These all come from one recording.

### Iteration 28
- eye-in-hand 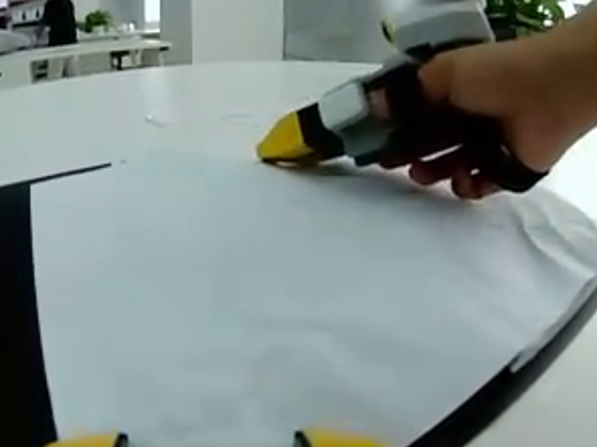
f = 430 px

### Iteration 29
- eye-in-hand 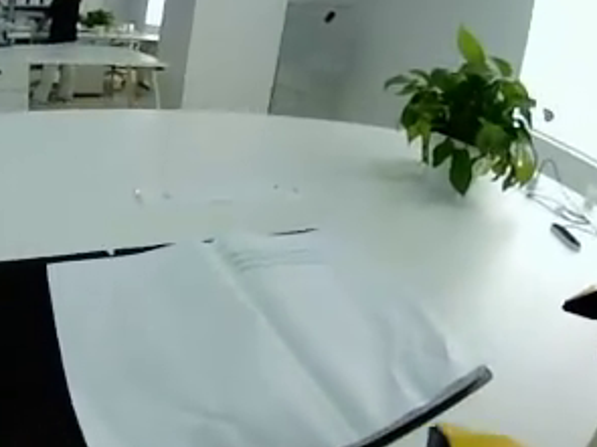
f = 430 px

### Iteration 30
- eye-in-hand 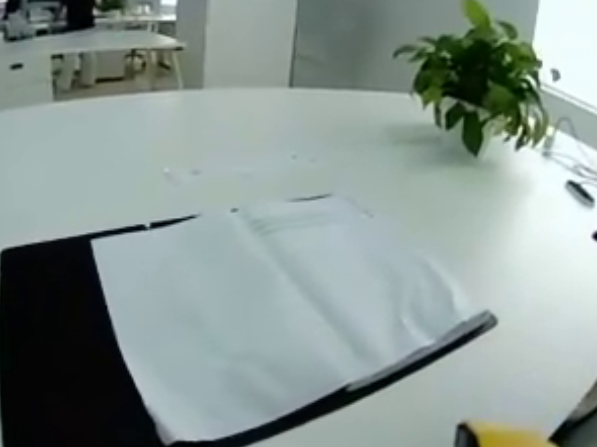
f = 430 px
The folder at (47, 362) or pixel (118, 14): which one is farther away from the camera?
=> Pixel (118, 14).
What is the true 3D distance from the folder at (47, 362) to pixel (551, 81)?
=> 270.0 cm.
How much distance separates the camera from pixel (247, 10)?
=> 276.2 cm.
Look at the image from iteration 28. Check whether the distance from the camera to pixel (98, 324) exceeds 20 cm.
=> No.
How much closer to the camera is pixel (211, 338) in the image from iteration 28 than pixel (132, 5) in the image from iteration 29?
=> 604.6 cm.
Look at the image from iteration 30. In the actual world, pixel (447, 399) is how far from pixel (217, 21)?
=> 288.4 cm.
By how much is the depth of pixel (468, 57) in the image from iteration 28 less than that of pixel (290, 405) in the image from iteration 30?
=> 8.9 cm.
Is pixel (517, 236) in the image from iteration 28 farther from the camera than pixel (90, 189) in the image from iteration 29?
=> No.
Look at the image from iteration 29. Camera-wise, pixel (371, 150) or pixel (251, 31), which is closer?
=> Pixel (371, 150).
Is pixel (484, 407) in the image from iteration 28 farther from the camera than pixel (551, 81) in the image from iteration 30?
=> No.
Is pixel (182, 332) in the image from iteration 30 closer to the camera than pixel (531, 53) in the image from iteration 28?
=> No.
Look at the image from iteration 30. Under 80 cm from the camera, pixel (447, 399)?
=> Yes.
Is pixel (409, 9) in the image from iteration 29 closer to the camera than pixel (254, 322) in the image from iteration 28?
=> No.
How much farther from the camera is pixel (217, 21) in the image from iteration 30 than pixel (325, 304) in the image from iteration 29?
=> 224.7 cm.
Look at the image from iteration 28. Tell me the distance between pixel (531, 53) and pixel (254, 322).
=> 20.3 cm.
